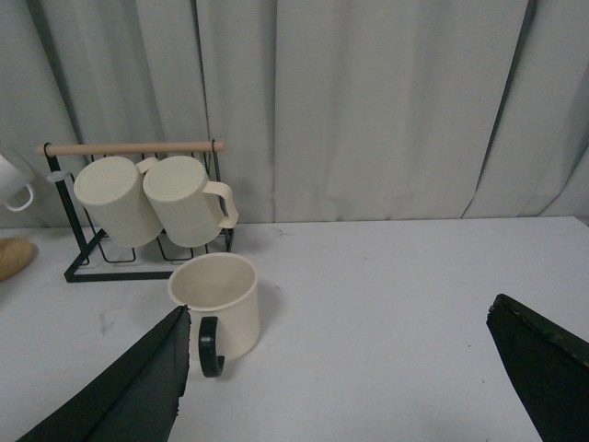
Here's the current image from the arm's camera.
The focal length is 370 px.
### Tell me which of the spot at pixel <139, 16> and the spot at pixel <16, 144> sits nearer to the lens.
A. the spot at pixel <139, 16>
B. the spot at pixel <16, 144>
A. the spot at pixel <139, 16>

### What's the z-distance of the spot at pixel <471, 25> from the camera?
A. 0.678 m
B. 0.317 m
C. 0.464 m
C. 0.464 m

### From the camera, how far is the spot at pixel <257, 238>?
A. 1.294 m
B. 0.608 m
B. 0.608 m

